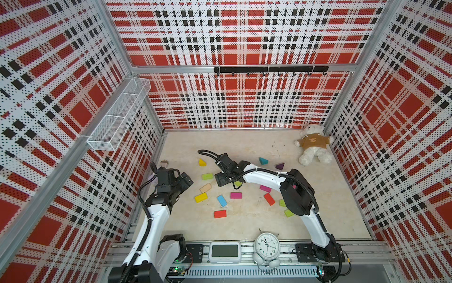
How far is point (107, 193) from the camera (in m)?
0.76
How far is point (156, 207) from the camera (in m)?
0.54
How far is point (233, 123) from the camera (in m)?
1.27
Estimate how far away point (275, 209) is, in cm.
87.9
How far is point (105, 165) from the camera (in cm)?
74.9
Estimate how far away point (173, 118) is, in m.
1.21
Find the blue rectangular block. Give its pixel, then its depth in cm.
(222, 201), 90.3 cm
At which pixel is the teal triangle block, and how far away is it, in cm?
(263, 161), 104.7 cm
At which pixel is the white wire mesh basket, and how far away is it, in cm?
(106, 137), 69.3 cm
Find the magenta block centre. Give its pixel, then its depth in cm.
(233, 195), 91.9 cm
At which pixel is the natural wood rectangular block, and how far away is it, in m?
(206, 188), 0.947 m
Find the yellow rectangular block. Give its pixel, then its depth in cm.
(201, 197), 91.4 cm
